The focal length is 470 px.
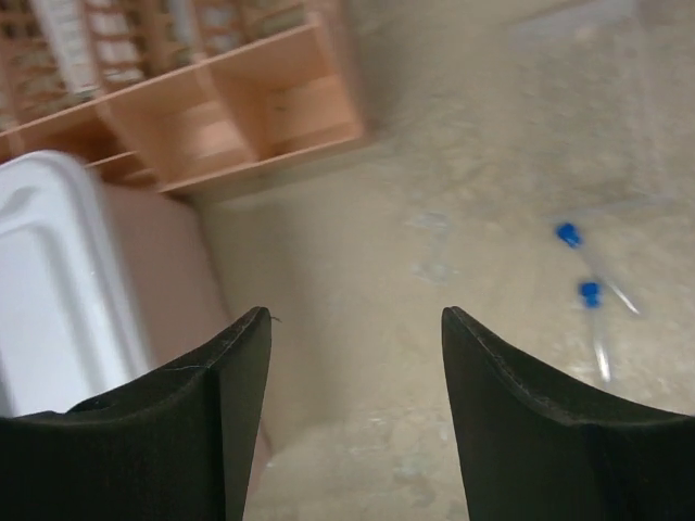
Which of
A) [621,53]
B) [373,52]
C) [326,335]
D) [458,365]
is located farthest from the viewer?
[326,335]

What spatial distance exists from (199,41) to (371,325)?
237 mm

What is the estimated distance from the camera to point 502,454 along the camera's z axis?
0.279 feet

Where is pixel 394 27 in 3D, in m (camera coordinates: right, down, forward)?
(0.036, -0.176, 0.357)

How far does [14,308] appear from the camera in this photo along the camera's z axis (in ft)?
0.910

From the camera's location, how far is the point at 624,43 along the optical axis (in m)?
0.318

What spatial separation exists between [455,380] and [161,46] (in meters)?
0.382

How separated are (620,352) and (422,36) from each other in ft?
0.903

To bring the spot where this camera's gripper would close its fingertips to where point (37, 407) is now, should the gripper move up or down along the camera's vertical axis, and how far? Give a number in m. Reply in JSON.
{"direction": "down", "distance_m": 0.069}

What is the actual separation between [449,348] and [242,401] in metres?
0.059

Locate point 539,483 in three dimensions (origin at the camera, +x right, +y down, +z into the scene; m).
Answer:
(0.028, 0.033, 0.067)

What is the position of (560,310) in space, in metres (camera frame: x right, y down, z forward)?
(0.158, 0.038, 0.344)

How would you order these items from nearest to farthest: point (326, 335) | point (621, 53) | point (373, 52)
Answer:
1. point (621, 53)
2. point (373, 52)
3. point (326, 335)

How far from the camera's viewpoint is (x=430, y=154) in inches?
14.11

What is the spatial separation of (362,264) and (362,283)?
1.6cm

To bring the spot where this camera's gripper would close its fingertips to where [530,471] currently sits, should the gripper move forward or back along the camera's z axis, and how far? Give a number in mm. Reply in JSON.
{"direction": "back", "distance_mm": 78}

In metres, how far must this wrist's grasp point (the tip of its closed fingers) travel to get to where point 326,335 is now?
0.250

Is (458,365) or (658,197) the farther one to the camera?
(658,197)

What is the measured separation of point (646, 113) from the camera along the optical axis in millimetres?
318

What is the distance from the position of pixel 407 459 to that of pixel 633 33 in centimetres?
35.9

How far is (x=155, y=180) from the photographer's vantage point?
0.400 m

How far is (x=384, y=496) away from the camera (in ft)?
1.297

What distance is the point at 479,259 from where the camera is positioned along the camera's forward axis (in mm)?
356

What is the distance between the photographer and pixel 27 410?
0.280 metres

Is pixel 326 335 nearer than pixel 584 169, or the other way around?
pixel 584 169

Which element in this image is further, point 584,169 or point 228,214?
point 228,214

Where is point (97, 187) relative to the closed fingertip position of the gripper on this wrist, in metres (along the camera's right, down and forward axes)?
(-0.146, -0.060, 0.123)
